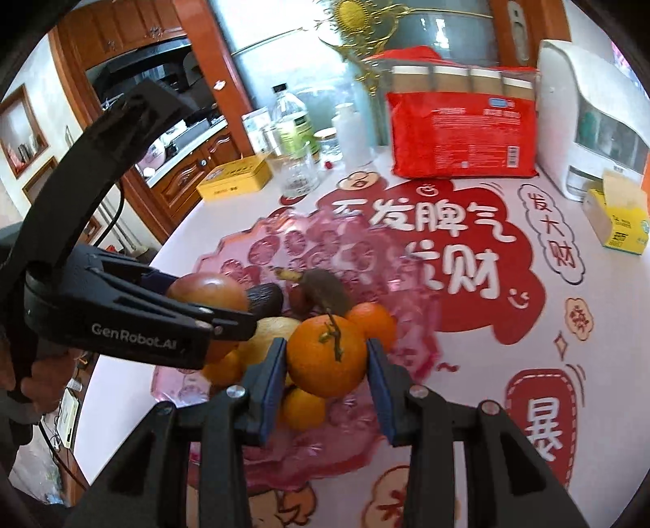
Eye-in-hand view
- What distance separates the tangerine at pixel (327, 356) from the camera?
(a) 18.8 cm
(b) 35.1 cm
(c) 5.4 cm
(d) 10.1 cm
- d
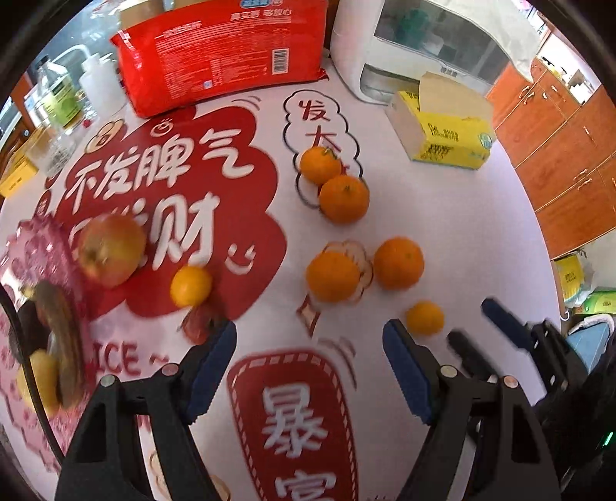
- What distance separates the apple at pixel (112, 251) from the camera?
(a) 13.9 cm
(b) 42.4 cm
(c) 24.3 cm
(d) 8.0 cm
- a
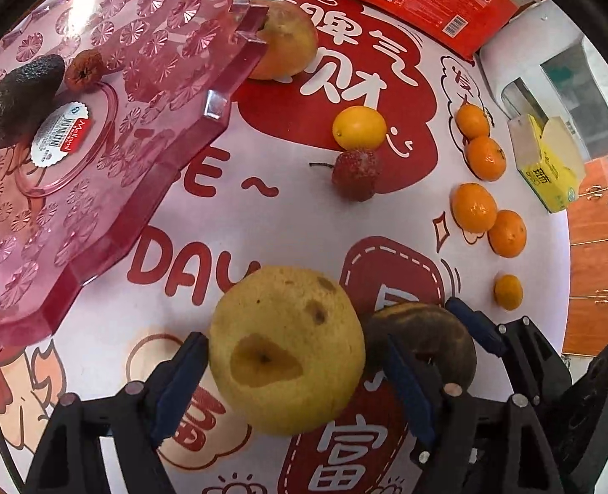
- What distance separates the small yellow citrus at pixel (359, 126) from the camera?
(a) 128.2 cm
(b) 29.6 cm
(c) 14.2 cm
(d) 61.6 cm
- c
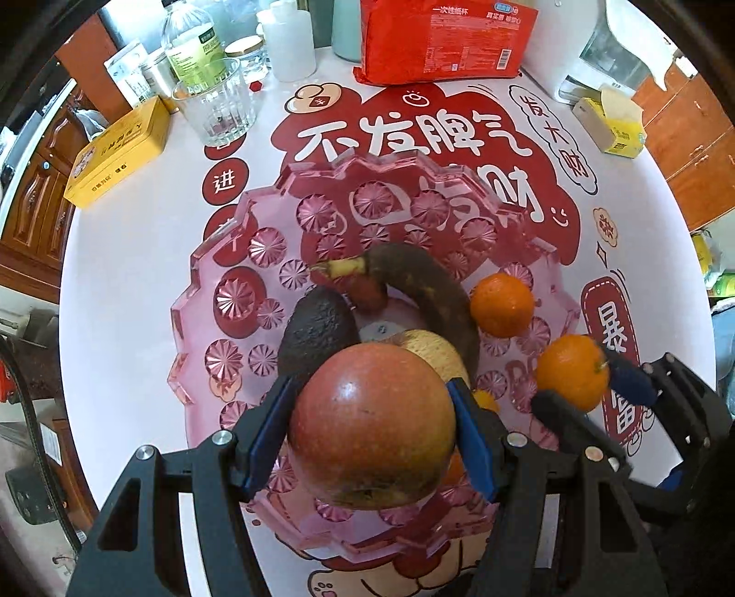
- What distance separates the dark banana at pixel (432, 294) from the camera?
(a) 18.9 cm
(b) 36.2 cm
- a
